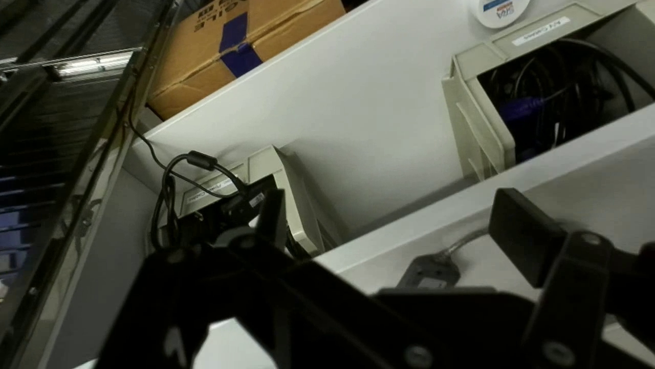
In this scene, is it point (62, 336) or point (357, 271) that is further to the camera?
point (62, 336)

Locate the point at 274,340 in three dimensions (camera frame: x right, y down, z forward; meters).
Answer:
(-0.015, 0.041, 0.101)

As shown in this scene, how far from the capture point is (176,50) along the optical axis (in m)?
0.676

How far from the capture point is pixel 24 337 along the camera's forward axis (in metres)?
0.275

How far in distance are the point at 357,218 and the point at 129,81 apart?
41.5 centimetres

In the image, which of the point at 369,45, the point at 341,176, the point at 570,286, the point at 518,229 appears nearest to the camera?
the point at 570,286

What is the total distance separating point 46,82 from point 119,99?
0.655 ft

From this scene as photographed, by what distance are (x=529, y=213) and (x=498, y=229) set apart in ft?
0.074

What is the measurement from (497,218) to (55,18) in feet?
3.300

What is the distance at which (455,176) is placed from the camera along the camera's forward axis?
62.0 cm

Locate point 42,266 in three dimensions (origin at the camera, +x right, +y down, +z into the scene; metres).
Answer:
(-0.245, 0.069, 0.322)

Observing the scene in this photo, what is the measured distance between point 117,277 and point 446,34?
1.585ft

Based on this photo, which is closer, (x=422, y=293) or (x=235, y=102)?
(x=422, y=293)

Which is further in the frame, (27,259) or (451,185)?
(451,185)

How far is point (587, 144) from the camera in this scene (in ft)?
0.674

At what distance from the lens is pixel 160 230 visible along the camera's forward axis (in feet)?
1.571

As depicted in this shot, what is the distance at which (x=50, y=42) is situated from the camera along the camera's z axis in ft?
2.278

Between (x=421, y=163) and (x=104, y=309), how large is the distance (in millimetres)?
459

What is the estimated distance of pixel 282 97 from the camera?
0.496m

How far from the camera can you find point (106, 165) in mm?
439

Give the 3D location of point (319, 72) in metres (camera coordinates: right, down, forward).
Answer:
(-0.013, -0.146, 0.483)

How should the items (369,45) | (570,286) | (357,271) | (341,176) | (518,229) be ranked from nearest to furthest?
(570,286) < (518,229) < (357,271) < (369,45) < (341,176)

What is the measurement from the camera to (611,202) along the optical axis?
217 mm
